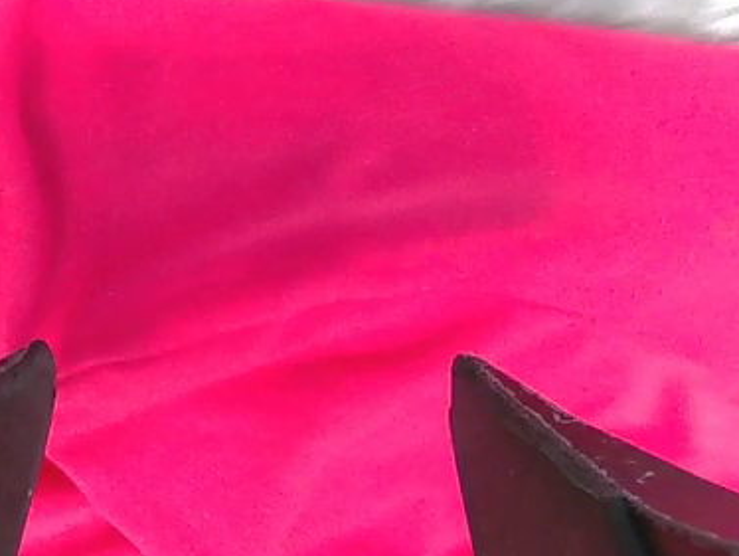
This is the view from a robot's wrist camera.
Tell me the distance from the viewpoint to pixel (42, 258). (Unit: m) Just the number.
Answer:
0.164
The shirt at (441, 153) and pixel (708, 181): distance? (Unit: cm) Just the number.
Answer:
7.7
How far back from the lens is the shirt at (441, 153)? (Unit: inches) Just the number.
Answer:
7.2
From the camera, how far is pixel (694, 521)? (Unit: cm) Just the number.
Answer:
7.7
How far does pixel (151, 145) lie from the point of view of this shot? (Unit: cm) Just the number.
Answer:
16.2
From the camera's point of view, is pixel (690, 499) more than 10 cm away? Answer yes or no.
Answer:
no
